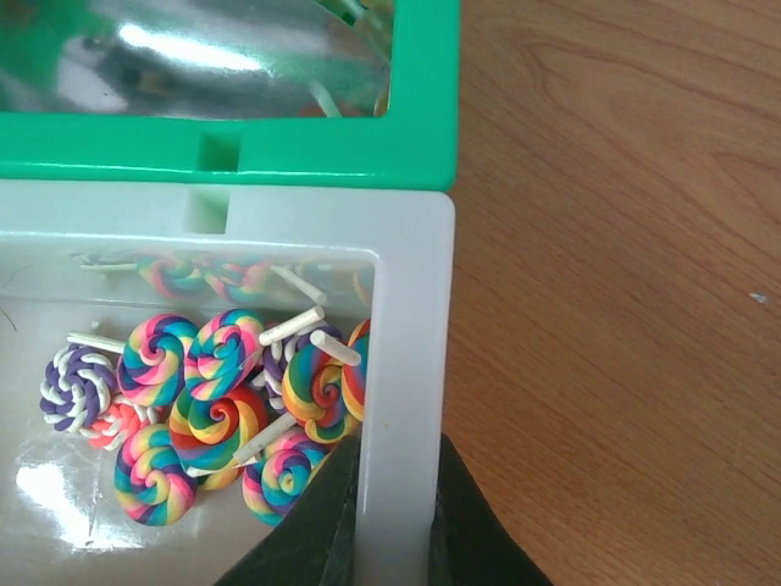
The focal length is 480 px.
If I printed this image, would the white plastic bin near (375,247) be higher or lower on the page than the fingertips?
Higher.
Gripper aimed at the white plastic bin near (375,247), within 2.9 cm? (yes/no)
No.
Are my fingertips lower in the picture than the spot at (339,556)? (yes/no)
No.
